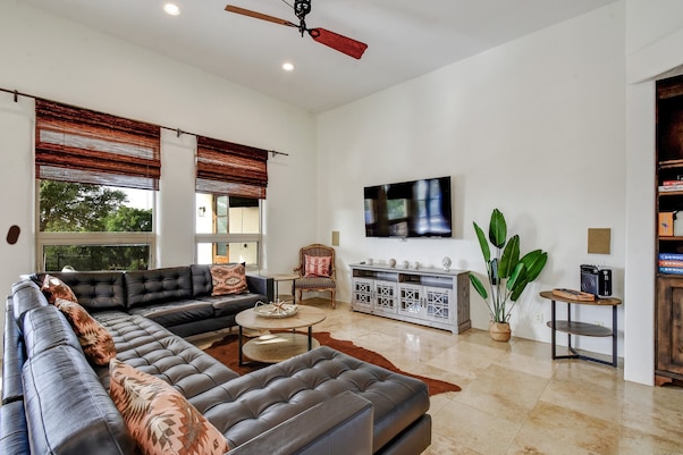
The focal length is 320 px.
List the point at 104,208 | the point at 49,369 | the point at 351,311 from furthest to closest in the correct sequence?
the point at 351,311 > the point at 104,208 > the point at 49,369

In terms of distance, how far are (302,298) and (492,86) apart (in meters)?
4.28

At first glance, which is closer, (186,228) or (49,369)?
(49,369)

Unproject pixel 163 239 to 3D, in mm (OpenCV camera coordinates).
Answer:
(-2340, 165, 4125)

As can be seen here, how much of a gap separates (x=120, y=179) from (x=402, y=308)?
395 centimetres

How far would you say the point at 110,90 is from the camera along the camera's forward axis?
3693 mm

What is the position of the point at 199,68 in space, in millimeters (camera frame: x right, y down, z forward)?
(-2037, -2267, 4471)

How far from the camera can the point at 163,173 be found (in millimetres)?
4134

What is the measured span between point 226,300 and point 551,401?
3.18m

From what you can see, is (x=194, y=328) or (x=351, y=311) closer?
(x=194, y=328)

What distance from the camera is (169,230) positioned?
4.18 metres

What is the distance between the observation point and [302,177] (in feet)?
19.6

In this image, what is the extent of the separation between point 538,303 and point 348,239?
296 centimetres

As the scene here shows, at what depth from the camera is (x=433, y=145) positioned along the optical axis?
181 inches

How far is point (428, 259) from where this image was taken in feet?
15.2

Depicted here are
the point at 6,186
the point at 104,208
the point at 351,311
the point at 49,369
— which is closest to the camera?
the point at 49,369

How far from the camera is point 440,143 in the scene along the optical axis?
453 centimetres

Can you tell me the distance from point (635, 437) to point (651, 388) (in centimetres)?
88

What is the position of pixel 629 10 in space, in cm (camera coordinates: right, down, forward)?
(237, -179, 268)

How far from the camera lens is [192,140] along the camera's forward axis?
14.5 feet

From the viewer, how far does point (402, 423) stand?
150cm

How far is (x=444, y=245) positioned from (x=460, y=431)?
2.74 m

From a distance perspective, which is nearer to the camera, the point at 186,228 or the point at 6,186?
the point at 6,186
